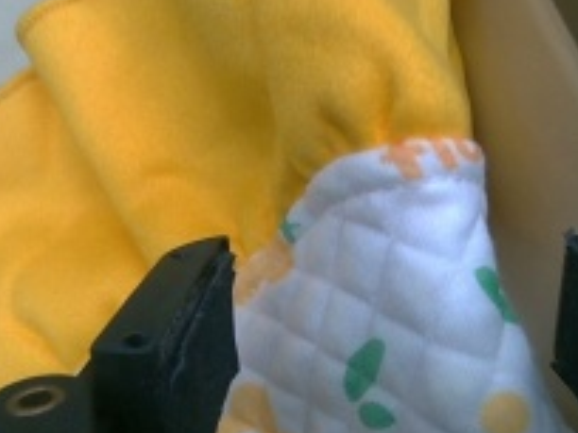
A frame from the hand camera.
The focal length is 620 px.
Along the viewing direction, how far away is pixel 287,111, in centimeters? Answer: Roughly 10 cm.
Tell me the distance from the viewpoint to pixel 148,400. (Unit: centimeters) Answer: I'd estimate 7 cm.
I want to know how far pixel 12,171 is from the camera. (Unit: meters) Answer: About 0.15 m from the camera.
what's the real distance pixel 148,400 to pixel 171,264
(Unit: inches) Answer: Around 1 in, point to point.
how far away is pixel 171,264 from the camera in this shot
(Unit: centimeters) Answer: Roughly 9 cm.
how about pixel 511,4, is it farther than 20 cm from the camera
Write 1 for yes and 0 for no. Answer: 0
